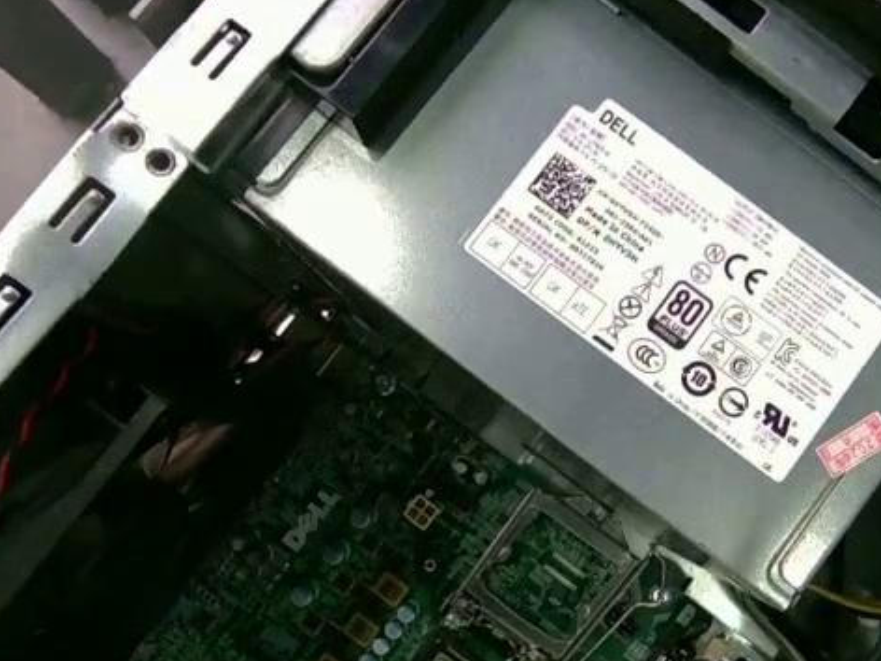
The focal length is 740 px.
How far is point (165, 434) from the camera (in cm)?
14.8
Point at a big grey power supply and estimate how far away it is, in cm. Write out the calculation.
Location: (659, 318)
Edge pixels: (515, 406), (756, 90)
Span in the image = √((756 - 515)² + (406 - 90)²) = 397 px
Physical span ≈ 8.1 cm
Depth = focal length × physical span / span in the image = 740 × 8.1 / 397 = 15.1 cm
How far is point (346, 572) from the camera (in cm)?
28.0
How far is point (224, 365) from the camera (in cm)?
21.2
